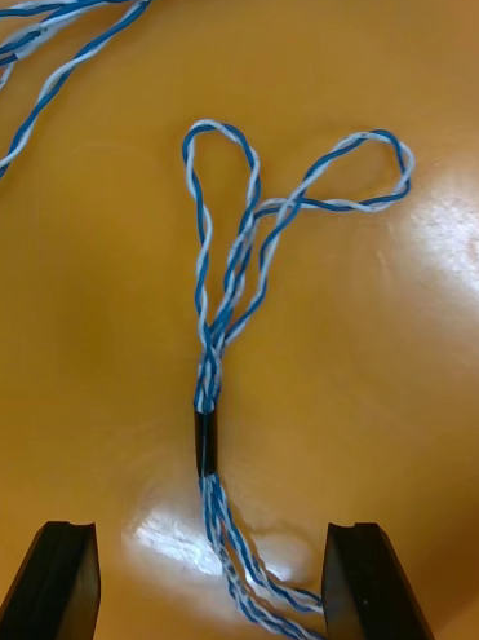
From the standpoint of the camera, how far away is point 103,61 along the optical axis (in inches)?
3.79

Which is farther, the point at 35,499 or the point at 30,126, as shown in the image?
the point at 35,499

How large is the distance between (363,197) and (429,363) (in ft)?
0.148

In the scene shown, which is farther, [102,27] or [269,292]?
[269,292]

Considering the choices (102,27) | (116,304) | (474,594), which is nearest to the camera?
(102,27)

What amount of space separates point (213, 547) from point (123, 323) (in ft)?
0.227

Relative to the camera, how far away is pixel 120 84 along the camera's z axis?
0.098m

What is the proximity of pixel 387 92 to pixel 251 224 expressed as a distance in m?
0.039

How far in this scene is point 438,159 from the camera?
10.8 cm

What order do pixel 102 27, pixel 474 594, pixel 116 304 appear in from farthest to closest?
pixel 474 594 → pixel 116 304 → pixel 102 27

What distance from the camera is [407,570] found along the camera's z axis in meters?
0.153

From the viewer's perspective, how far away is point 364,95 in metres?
0.103

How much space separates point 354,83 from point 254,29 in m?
0.023

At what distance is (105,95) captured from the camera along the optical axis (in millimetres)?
99

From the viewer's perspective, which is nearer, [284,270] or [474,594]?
[284,270]

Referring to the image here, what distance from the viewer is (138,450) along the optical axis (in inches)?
5.15

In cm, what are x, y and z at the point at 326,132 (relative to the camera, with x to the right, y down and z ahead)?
(1.8, -3.9, 10.5)

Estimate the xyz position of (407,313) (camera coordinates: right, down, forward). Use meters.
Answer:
(0.039, -0.002, 0.122)

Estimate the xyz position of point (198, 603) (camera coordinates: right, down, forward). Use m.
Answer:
(-0.012, 0.082, 0.152)

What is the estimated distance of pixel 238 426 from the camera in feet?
0.427

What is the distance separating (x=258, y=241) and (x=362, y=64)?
0.135 ft

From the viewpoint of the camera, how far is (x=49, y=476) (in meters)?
0.132

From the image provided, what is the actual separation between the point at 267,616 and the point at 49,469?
79 millimetres
